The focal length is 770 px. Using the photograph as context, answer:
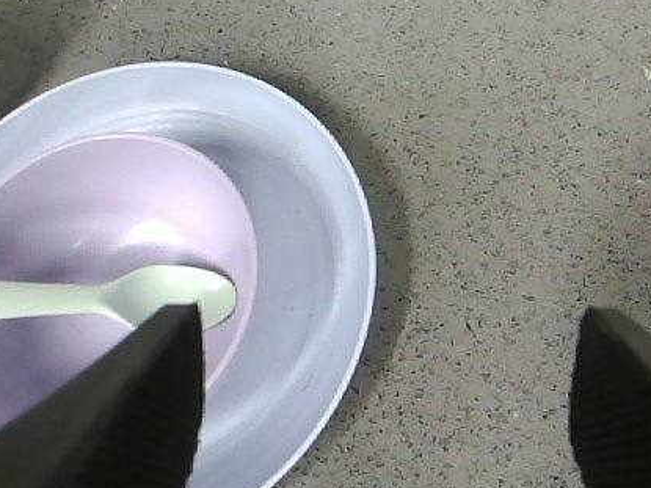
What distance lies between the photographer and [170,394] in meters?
0.10

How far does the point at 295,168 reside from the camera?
374mm

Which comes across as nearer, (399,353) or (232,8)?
(399,353)

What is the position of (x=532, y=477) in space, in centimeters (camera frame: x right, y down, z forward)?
(8.3, 9.4, 31.8)

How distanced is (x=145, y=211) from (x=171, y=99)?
6.3 cm

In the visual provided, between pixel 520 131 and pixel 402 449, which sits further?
pixel 520 131

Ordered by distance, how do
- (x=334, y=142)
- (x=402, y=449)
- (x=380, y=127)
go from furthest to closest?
(x=380, y=127)
(x=334, y=142)
(x=402, y=449)

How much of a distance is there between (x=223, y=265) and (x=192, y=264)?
0.060ft

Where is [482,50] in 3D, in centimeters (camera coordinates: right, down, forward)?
(8.3, -10.2, 40.0)

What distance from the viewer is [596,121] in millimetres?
372

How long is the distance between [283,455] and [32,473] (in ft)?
0.81

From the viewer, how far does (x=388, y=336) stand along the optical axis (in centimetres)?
35.1

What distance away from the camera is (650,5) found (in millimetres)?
392

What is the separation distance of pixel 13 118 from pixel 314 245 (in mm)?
161

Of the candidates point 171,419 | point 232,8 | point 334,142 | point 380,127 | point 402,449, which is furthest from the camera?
point 232,8

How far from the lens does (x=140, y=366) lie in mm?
98

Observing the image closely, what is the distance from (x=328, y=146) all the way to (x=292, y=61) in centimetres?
8.3

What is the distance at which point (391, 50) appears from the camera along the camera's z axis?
411 mm

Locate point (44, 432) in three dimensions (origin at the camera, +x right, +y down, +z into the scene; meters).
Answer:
(-0.028, 0.019, 0.085)

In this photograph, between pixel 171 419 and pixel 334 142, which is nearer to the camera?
pixel 171 419

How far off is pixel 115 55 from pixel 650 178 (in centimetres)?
29.6

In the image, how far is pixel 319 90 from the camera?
40.9 cm

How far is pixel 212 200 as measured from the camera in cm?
34.3
